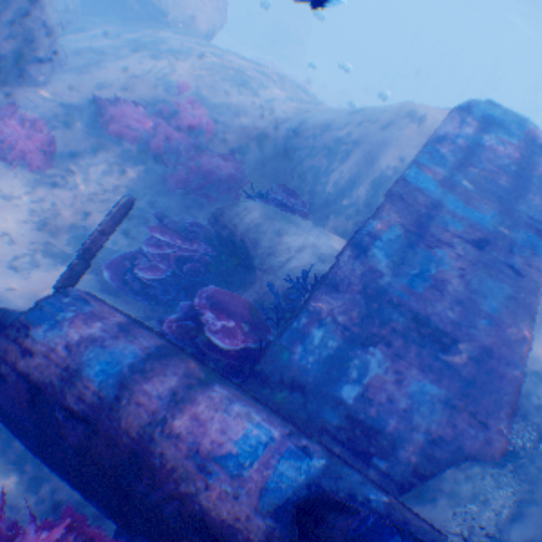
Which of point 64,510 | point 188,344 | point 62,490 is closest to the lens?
point 64,510

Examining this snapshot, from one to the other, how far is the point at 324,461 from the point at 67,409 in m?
2.09

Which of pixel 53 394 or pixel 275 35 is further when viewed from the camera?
pixel 275 35

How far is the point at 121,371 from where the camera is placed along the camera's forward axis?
15.9 ft

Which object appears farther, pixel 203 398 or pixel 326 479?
pixel 203 398

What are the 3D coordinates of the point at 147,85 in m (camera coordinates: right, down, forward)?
(-2.75, -4.21, 13.14)

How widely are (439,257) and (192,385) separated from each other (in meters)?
3.62

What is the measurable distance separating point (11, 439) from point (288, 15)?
149ft

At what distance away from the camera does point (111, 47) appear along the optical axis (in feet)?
49.7

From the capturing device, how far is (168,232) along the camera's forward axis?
26.9ft

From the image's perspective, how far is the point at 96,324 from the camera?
17.0 feet

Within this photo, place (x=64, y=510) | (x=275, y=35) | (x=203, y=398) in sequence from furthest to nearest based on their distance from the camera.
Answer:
1. (x=275, y=35)
2. (x=64, y=510)
3. (x=203, y=398)

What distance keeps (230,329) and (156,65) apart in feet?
31.4

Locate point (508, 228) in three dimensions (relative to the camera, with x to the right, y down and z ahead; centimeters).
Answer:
(307, -56, 721)

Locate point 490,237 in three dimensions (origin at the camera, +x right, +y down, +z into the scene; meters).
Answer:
(2.80, -0.43, 7.12)

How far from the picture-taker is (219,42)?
121 feet

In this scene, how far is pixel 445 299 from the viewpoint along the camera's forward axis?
664cm

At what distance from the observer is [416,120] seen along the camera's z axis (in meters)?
11.3

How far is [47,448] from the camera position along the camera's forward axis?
4.97m

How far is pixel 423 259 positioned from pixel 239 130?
709cm

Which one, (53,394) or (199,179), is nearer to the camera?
(53,394)

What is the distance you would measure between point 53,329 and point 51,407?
0.65m

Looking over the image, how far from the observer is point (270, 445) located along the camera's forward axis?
4.49 m
